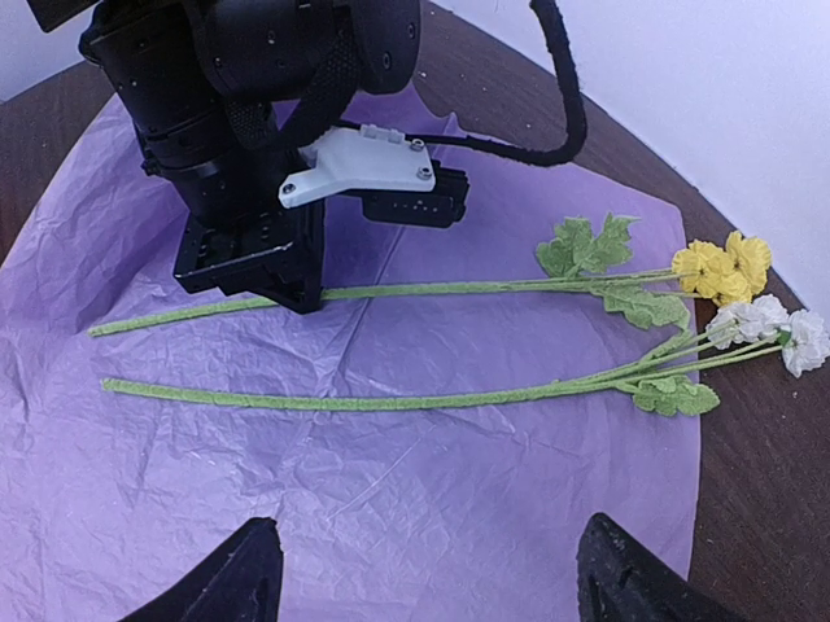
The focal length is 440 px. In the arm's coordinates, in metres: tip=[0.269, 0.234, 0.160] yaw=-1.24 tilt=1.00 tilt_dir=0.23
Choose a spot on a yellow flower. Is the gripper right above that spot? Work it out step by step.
Yellow flower: pixel (750, 253)
Spot straight below the gripper: (389, 554)
Offset right in the image ≈ 0.327 m
Offset up in the image ≈ 0.216 m
Image right, in the arm's axes = (cos(yaw), sin(yaw)) = (cos(-1.24), sin(-1.24)) = (0.325, -0.946)
Image up, in the arm's axes = (-sin(yaw), cos(yaw)) = (0.946, 0.325)
Move = offset right × image right + offset up × image up = 0.327 × (0.325, -0.946) + 0.216 × (0.946, 0.325) = (0.311, -0.239) m
New position = tip + move = (0.269, 0.234) + (0.311, -0.239) = (0.580, -0.005) m
Length of the move = √(0.311² + (-0.239)²) = 0.392 m
Lined up (within 0.02 m)? 0.392 ≥ 0.02, so no
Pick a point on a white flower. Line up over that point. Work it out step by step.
White flower: pixel (796, 362)
Spot straight below the gripper: (389, 554)
Offset right in the image ≈ 0.367 m
Offset up in the image ≈ 0.113 m
Image right, in the arm's axes = (cos(yaw), sin(yaw)) = (cos(-1.24), sin(-1.24)) = (0.325, -0.946)
Image up, in the arm's axes = (-sin(yaw), cos(yaw)) = (0.946, 0.325)
Move = offset right × image right + offset up × image up = 0.367 × (0.325, -0.946) + 0.113 × (0.946, 0.325) = (0.226, -0.310) m
New position = tip + move = (0.269, 0.234) + (0.226, -0.310) = (0.495, -0.076) m
Length of the move = √(0.226² + (-0.310)²) = 0.384 m
Lined up before moving (within 0.02 m)? 0.384 ≥ 0.02, so no
